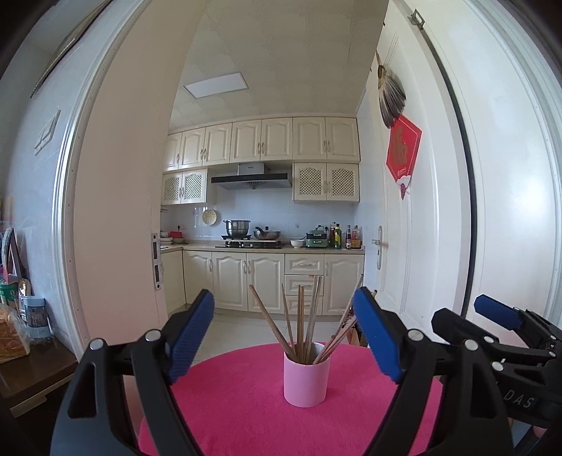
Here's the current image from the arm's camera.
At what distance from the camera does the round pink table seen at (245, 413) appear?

Depth: 0.28 m.

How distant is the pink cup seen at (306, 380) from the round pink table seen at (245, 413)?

Just about 0.13 m.

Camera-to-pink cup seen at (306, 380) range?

0.29 m, roughly.

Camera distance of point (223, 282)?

It's 2.30 m away.

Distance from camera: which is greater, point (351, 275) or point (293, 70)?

Point (351, 275) is the farther one.

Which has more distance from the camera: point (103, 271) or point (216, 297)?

It would be point (216, 297).

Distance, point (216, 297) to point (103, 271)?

The distance is about 2.18 m.

